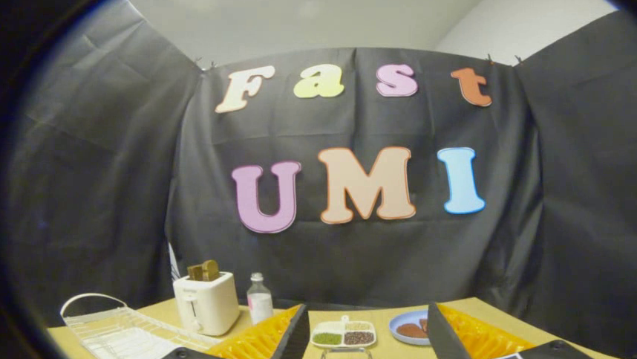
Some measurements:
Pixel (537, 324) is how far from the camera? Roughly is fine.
Approx. 20 in.

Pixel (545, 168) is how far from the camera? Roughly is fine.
Approx. 29 in.

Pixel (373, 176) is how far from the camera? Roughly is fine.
Approx. 37 in.

